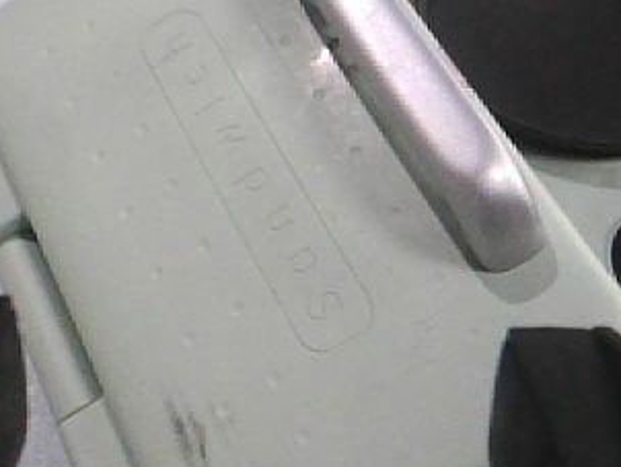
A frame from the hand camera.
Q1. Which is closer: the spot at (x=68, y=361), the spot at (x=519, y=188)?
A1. The spot at (x=519, y=188).

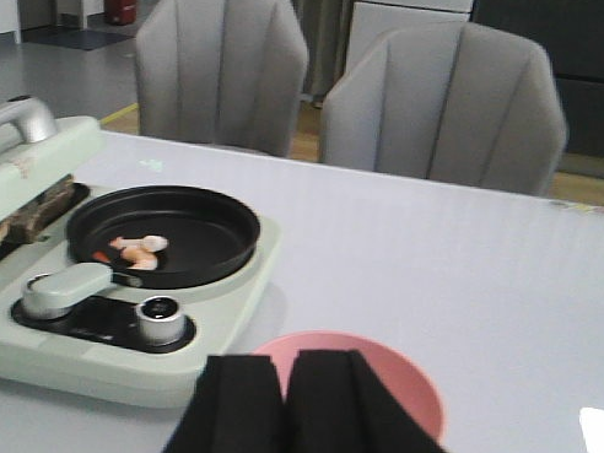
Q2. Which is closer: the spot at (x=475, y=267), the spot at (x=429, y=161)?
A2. The spot at (x=475, y=267).

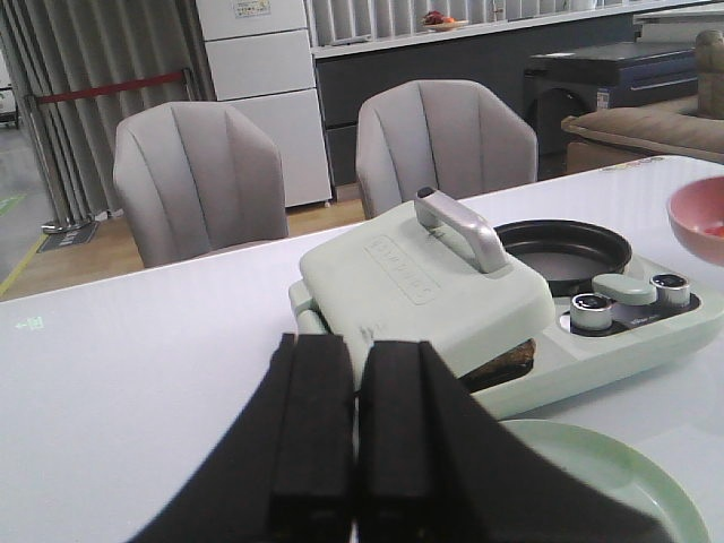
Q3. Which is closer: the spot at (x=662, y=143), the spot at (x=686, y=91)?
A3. The spot at (x=662, y=143).

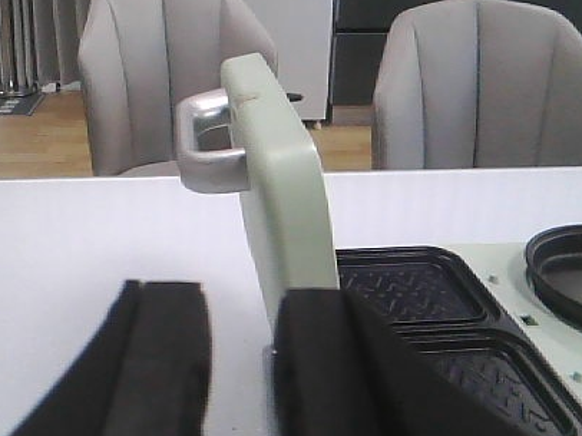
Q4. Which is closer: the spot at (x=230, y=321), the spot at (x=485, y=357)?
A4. The spot at (x=485, y=357).

